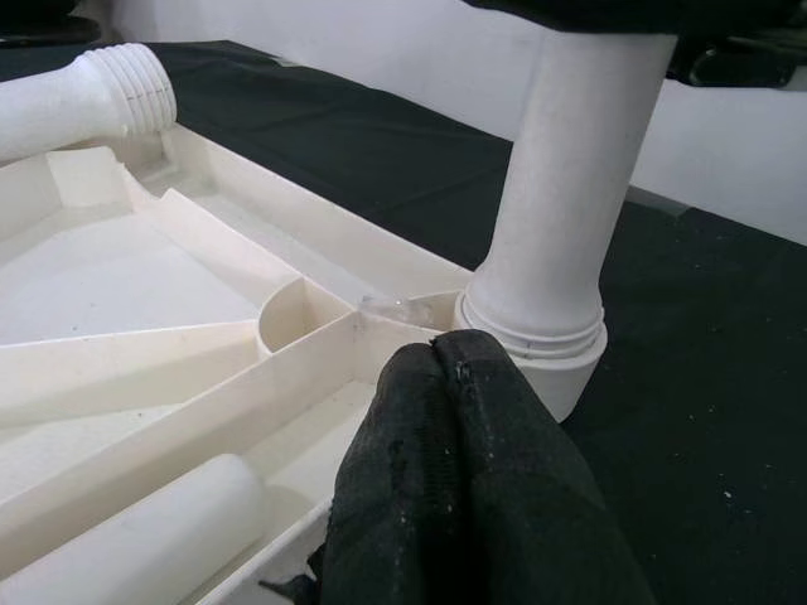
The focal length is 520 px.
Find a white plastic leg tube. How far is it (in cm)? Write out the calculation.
Position in the image: (114, 91)
Opposite edges: (74, 60), (89, 138)
Size in pixels = √((89 − 74)² + (138 − 60)²) = 79 px
Physical size ≈ 4.5 cm
Depth = focal length × physical size ÷ size in pixels = 520 × 4.5 ÷ 79 = 29.6 cm
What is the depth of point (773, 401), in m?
0.229
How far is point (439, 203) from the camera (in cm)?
35.4
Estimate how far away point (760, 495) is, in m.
0.187
